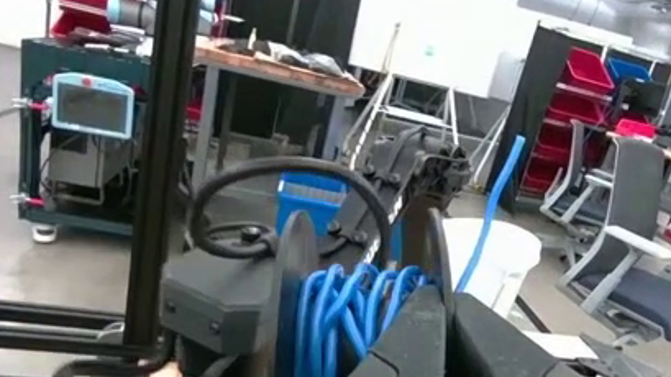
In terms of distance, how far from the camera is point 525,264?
1.862 m

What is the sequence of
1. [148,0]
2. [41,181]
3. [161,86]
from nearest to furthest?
1. [161,86]
2. [148,0]
3. [41,181]

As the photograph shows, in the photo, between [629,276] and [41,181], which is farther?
[41,181]

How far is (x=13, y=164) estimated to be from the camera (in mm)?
3258

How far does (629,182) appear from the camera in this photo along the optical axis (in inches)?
86.92

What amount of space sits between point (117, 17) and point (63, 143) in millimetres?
593

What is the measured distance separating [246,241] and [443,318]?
22.8 cm

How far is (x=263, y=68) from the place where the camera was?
2319mm

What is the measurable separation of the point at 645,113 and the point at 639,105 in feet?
0.304

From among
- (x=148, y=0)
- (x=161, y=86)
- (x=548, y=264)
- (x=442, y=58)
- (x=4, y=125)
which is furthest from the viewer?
(x=442, y=58)

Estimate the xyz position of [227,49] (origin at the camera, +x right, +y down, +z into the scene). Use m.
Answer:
(-0.463, -0.603, 2.431)

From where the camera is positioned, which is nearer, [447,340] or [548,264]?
[447,340]

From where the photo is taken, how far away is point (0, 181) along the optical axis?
300.4 cm

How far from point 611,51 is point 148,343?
502.7 centimetres

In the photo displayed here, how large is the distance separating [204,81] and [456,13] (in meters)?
2.996

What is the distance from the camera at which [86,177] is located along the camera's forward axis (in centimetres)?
251.3

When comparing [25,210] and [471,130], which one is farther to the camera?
[471,130]

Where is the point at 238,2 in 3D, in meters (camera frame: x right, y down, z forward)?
(-0.661, -1.302, 3.908)

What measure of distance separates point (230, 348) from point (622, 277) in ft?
7.137

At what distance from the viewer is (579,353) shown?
0.892 m

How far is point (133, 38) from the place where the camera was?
7.762ft

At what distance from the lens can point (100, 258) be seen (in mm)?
2444

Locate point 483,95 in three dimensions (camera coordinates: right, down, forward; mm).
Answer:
(1430, -890, 5038)
